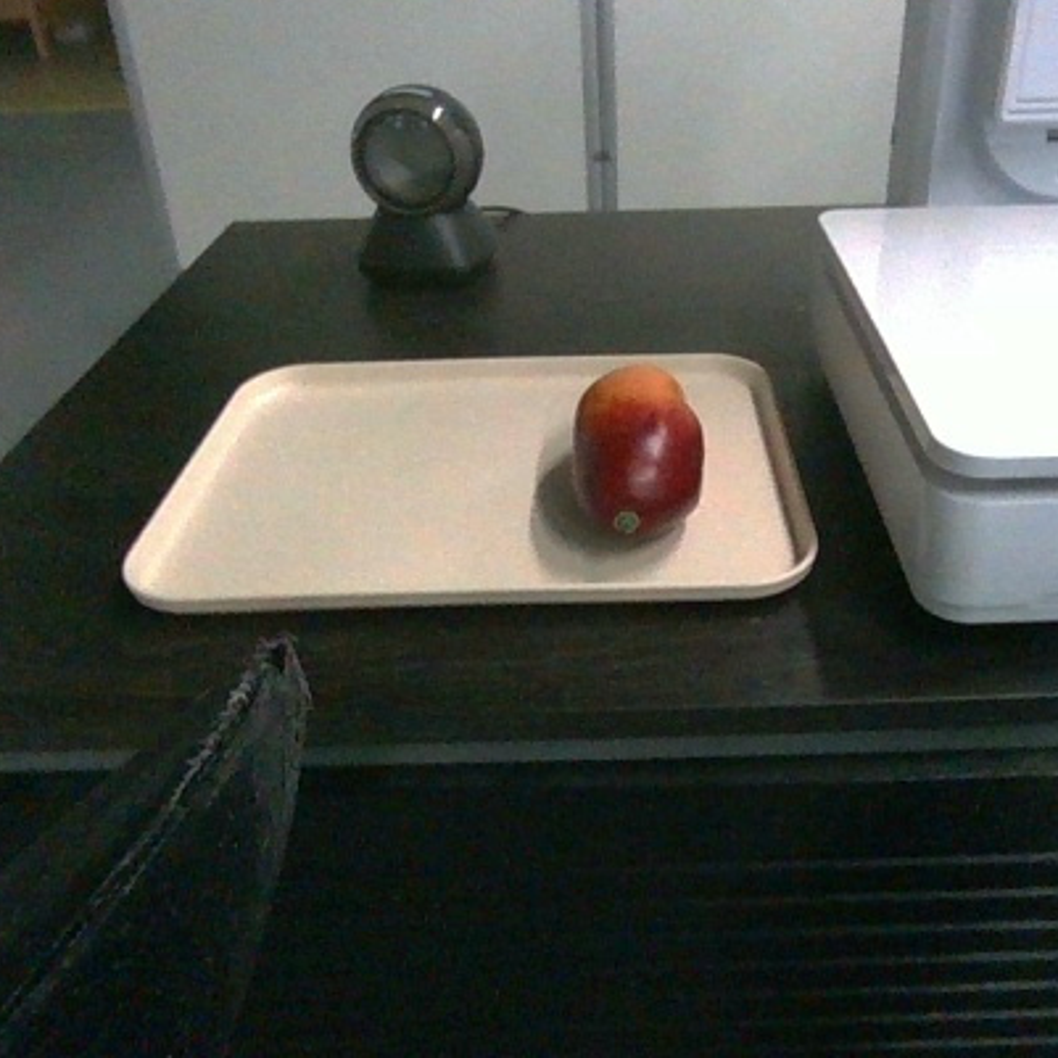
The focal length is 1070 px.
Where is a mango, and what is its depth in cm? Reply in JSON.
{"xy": [642, 452], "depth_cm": 45.5}
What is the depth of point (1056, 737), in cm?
39.8
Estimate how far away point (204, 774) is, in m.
0.080
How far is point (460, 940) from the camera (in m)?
0.437
